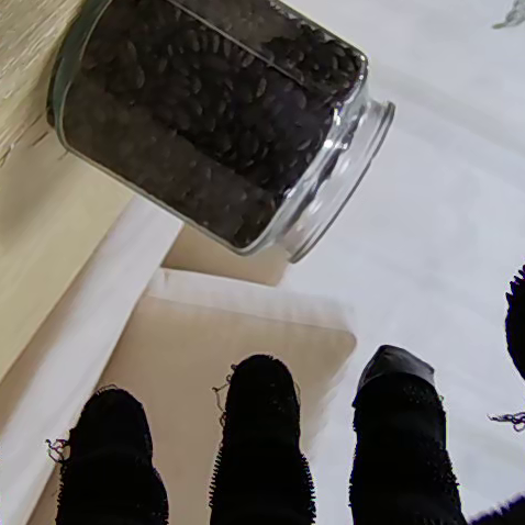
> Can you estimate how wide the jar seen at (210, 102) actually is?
5.5 in
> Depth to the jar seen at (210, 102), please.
10.0 in
